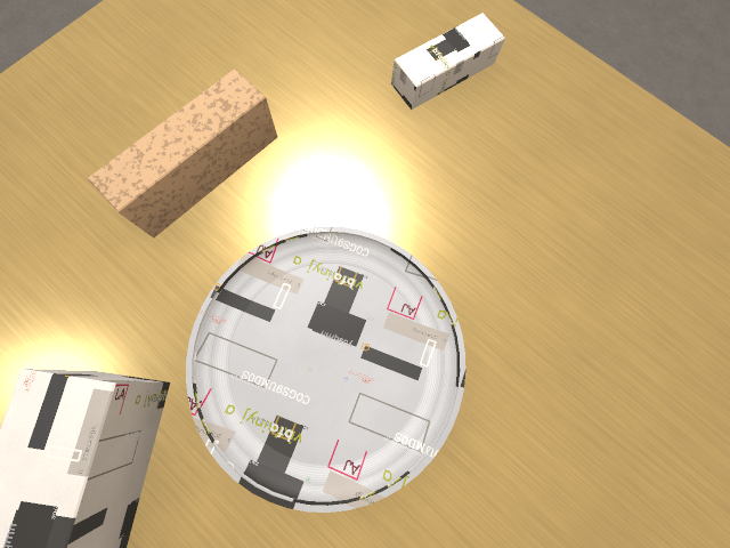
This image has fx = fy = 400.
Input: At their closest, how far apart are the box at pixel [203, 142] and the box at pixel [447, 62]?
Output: Approx. 9.7 cm.
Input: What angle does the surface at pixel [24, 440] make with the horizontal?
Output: Approx. 0°.
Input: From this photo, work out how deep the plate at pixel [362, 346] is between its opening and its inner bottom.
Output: Approx. 0.9 cm.
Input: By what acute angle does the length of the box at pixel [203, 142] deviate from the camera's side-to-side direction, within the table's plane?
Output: Approx. 45°.
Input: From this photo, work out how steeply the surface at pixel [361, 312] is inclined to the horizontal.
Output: Approx. 0°.
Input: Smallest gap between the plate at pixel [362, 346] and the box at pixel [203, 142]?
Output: Approx. 5.6 cm.
